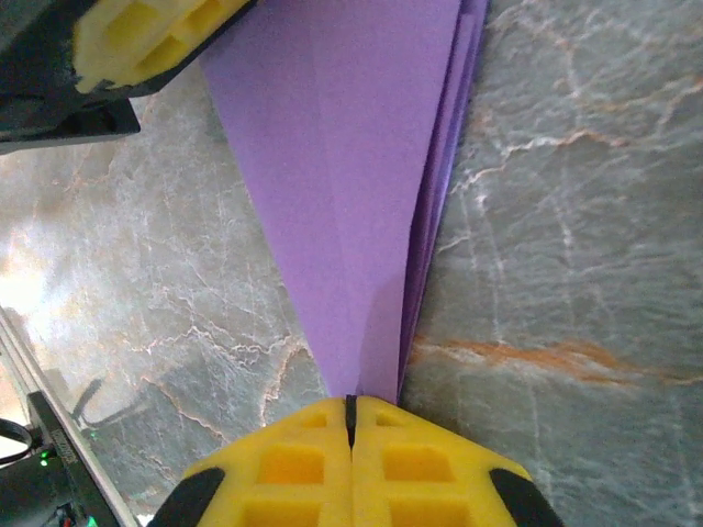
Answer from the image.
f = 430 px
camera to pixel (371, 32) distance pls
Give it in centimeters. 7.3 centimetres
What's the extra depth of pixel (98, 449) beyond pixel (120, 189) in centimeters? 9.8 centimetres
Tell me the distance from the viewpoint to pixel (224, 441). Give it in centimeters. 14.6 centimetres
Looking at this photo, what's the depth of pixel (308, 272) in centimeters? 9.8 centimetres
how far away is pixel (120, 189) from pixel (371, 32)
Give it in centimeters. 14.2 centimetres
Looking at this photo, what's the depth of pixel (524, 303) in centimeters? 6.7 centimetres
